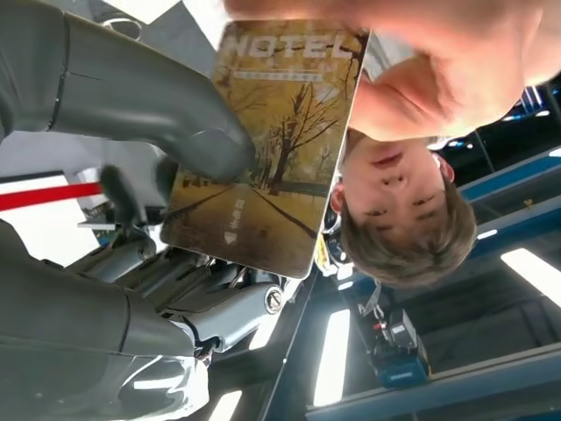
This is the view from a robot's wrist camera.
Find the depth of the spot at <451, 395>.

~215.7 centimeters.

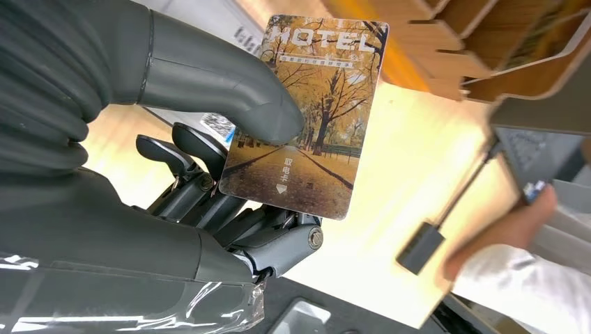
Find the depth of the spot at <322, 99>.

~12.3 centimeters.

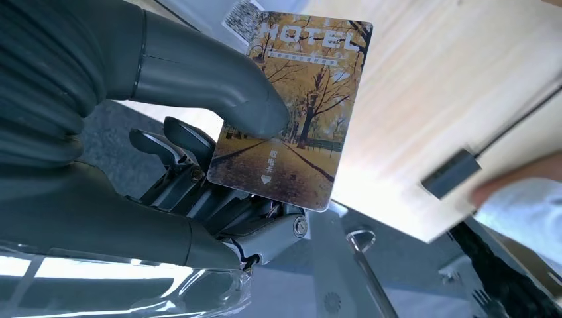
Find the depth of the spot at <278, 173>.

~12.5 centimeters.

